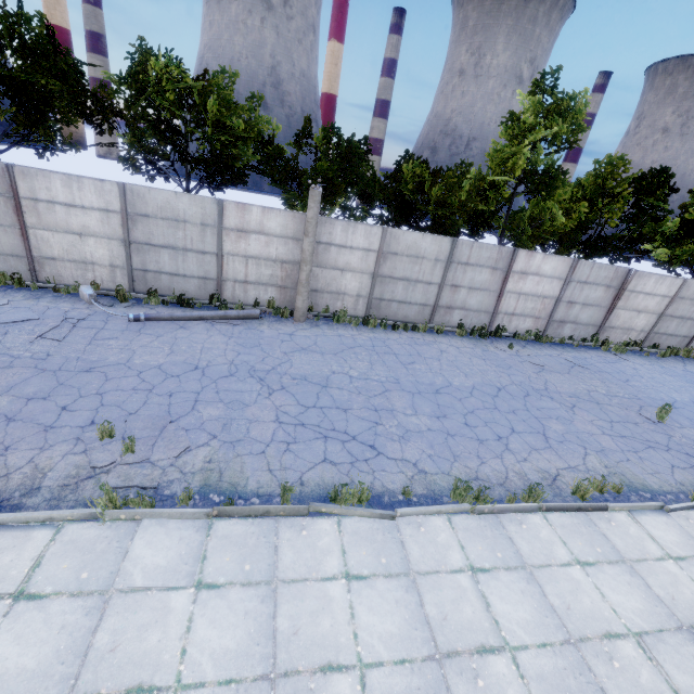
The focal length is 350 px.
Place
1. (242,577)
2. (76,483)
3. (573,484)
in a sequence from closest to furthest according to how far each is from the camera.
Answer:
(242,577) → (76,483) → (573,484)

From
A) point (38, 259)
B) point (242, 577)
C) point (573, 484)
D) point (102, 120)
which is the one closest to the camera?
point (242, 577)

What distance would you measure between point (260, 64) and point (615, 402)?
75.8m

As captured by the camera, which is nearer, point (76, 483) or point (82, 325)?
point (76, 483)

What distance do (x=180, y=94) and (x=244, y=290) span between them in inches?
321

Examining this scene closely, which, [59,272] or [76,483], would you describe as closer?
[76,483]

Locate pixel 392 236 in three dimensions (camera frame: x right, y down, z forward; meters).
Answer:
(1.72, -4.20, 13.24)

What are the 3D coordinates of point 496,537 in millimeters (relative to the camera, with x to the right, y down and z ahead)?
(2578, 3291, 6000)

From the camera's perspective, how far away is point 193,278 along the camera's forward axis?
1282 cm

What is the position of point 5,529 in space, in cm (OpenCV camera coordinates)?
(-465, 249, 473)

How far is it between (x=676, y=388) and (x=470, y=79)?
82.3m

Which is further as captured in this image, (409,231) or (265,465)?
(409,231)

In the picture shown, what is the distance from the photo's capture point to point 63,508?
5145mm

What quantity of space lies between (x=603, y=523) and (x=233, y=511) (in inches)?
272

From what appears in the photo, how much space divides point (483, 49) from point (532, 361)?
8465 cm

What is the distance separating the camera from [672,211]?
71.6 ft

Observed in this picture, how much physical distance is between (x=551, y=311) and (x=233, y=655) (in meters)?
16.9

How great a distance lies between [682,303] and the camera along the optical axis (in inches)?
658

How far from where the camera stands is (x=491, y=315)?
15547 millimetres

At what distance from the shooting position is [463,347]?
13625 mm

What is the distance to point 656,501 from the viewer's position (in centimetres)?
754

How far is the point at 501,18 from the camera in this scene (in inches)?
2623

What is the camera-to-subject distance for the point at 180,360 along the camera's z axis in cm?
927
